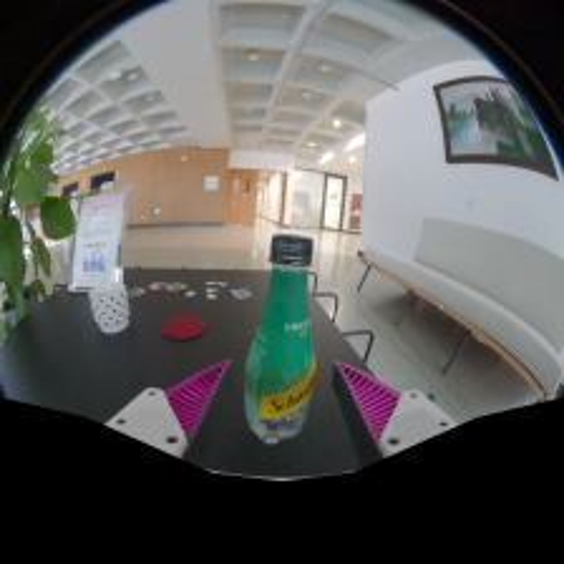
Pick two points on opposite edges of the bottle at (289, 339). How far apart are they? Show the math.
Real span ≈ 4.2 cm
Endpoints: (255, 339), (310, 339)
Apparent span = 310 - 255 = 55 px
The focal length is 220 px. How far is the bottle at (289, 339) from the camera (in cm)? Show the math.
Depth = focal length × real span / apparent span = 220 × 4.2 / 55 = 16.8 cm
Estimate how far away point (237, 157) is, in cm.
624.9
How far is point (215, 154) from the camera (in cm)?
598.8
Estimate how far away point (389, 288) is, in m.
2.125
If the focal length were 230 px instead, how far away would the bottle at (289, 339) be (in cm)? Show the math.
Depth = focal length × real span / apparent span = 230 × 4.2 / 55 = 17.6 cm
